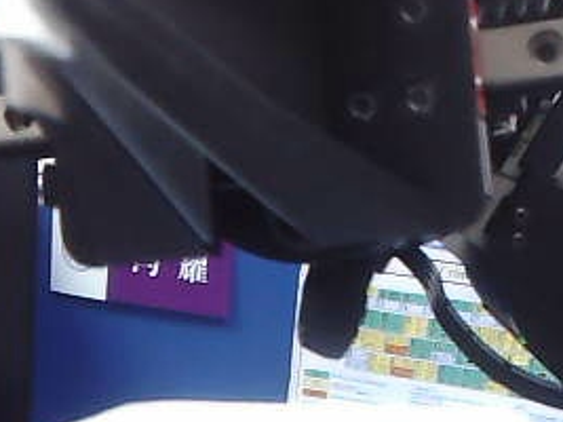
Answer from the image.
Is the point at (x=287, y=136) farther from the camera than the point at (x=270, y=347)?
A: Yes
B: No
B
How long would a straight line from the point at (x=270, y=347) to the point at (x=287, y=136) be?
A: 36.8 cm
B: 72.9 cm
C: 51.8 cm
B
Looking at this photo, is the point at (x=481, y=102) or the point at (x=376, y=298) farther from where the picture was taken?
A: the point at (x=376, y=298)
B: the point at (x=481, y=102)
A
